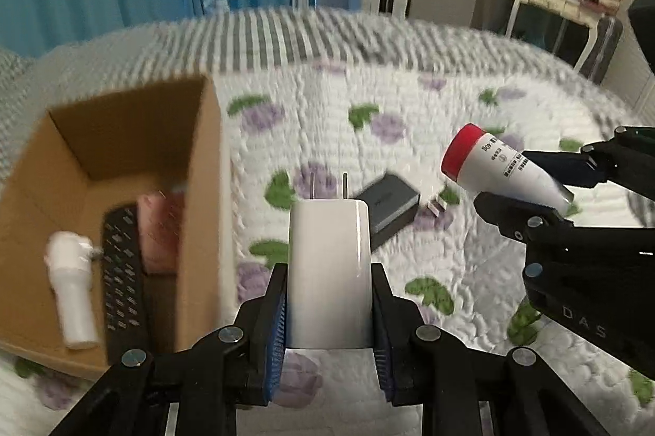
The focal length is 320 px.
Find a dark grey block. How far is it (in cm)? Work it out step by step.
Pixel: (386, 202)
Opposite edges: (367, 186), (401, 229)
Apparent size = sqrt((401 - 367)^2 + (229 - 186)^2) = 55 px
True size ≈ 4.9 cm
Distance = focal length * true size / apparent size = 320 * 4.9 / 55 = 28.5 cm
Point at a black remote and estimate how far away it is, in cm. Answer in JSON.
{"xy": [124, 278], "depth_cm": 21.6}
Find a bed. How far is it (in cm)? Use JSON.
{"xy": [470, 251], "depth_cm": 27.0}
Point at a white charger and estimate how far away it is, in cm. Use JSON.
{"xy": [330, 273], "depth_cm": 9.3}
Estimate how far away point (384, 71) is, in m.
0.387
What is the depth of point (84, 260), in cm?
21.4
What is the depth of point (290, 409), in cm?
18.1
